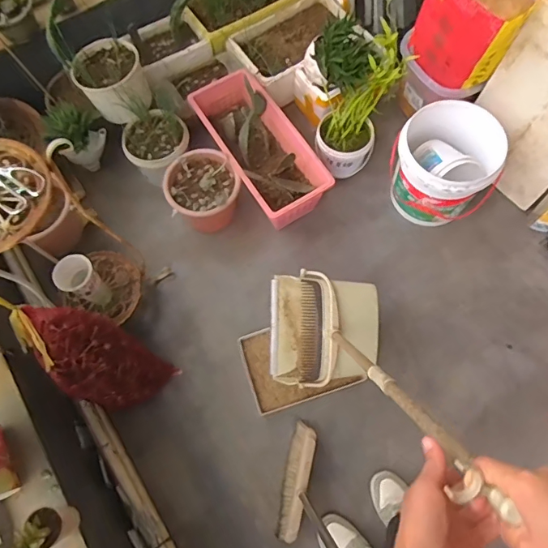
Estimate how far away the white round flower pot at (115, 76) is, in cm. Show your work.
Edges: (83, 47), (133, 117)
Real size ≈ 24.4 cm
Apparent size = sqrt((133 - 83)^2 + (117 - 47)^2) = 86 px
Focal length ≈ 450 px
Distance from the camera = focal length * real size / apparent size = 450 * 24.4 / 86 = 127.7 cm
